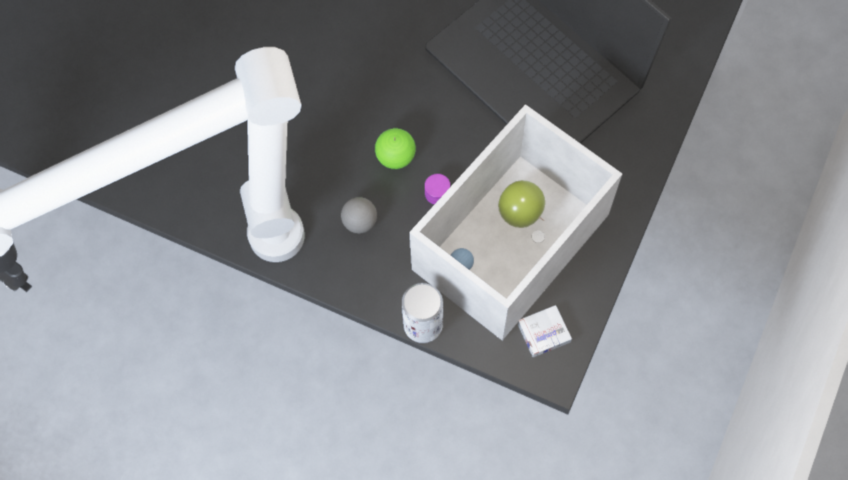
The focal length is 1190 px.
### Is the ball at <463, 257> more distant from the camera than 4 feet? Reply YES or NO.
YES

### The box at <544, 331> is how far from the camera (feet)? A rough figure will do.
7 feet

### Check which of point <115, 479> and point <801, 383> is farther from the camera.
Point <115, 479>

